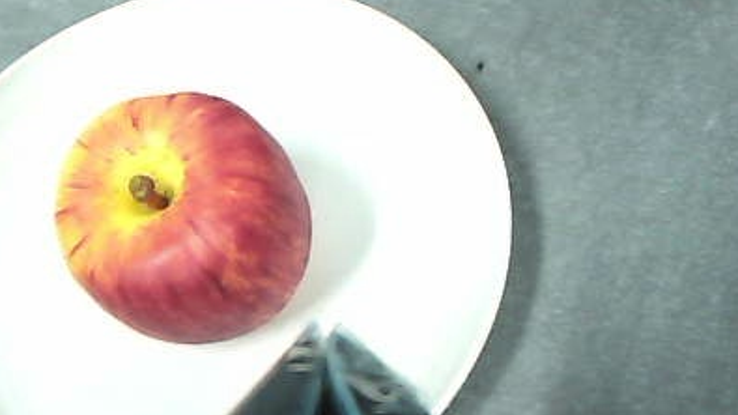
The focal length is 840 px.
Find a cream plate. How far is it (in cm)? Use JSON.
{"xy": [27, 400], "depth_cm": 26.3}
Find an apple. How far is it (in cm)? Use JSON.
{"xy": [182, 214], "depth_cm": 21.7}
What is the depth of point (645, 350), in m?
0.25
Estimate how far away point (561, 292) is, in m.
0.26
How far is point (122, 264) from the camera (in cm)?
21.7
